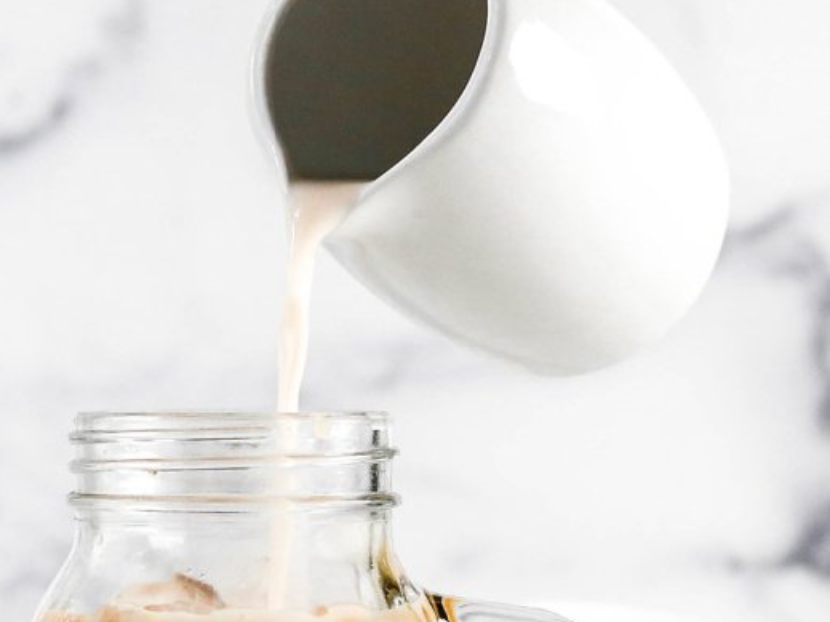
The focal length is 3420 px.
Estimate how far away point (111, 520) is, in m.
0.678
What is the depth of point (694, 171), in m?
0.728
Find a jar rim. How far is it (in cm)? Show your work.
Position in the image: (232, 458)
Edge pixels: (72, 454), (392, 458)
Apparent size = sqrt((392 - 72)**2 + (458 - 454)**2) = 320 px
Real size ~ 6.2 cm
Distance = focal length * real size / apparent size = 3420 * 6.2 / 320 = 66.3 cm
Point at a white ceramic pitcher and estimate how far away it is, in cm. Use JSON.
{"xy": [493, 135], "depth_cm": 69.2}
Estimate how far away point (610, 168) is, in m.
0.711
